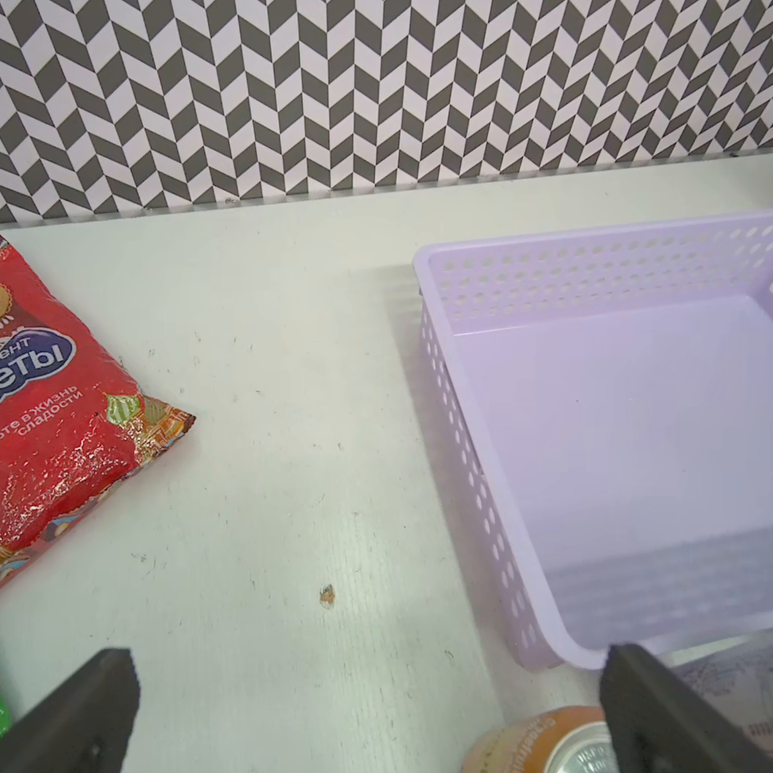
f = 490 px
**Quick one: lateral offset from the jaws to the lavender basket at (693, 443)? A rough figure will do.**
Right 250mm

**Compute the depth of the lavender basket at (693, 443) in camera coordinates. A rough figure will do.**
355mm

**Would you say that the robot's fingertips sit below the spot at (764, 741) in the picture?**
No

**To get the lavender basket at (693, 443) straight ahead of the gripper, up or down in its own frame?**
Down

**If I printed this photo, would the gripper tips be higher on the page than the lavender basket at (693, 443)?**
No

